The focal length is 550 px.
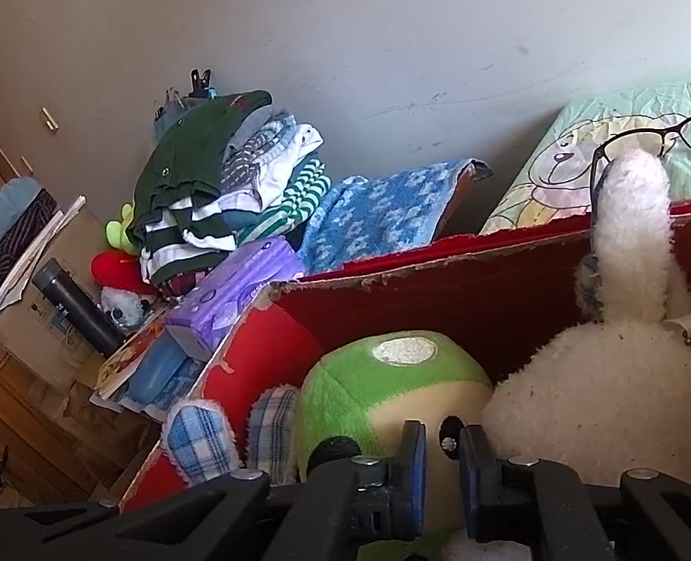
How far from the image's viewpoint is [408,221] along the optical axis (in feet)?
1.887

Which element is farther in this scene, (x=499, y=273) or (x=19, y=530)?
(x=499, y=273)

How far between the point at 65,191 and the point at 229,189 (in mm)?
1524

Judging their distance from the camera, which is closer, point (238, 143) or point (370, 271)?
point (370, 271)

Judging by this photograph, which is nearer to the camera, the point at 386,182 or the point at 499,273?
the point at 499,273

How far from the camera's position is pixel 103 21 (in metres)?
0.979

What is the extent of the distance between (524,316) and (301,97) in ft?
2.335

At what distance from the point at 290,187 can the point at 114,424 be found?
75.9 cm

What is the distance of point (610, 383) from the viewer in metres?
0.124

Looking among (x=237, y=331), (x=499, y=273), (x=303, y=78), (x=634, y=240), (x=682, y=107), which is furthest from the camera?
(x=303, y=78)

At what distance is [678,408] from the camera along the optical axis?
11.6 cm

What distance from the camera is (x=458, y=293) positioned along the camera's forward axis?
208 mm

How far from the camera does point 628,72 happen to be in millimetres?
502

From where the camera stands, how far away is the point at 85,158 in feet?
4.981

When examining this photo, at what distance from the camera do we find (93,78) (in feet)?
3.815

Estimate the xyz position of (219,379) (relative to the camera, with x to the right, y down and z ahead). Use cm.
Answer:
(-6.0, 4.5, 24.9)

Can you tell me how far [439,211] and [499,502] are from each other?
49.3 cm

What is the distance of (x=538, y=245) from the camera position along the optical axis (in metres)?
0.175

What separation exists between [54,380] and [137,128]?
0.598 m

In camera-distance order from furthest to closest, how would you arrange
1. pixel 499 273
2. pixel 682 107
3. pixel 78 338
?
pixel 78 338, pixel 682 107, pixel 499 273

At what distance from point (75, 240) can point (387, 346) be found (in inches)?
43.94

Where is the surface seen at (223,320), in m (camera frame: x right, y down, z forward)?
(-0.130, 0.041, 0.568)

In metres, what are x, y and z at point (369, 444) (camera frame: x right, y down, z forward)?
(0.006, 0.045, 0.146)
